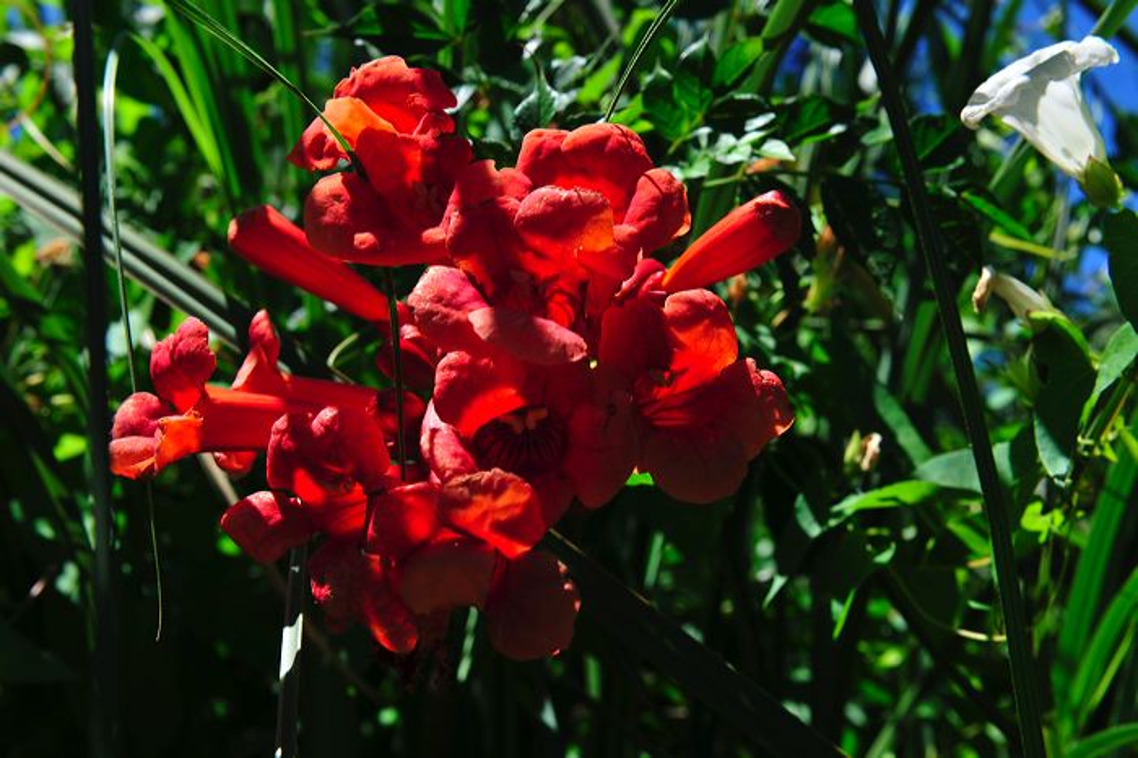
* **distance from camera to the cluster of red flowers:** 371 mm
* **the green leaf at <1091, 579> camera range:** 602 mm
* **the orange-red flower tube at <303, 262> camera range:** 428 mm
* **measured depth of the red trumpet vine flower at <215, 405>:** 407 mm
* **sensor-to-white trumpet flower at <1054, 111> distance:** 476 mm
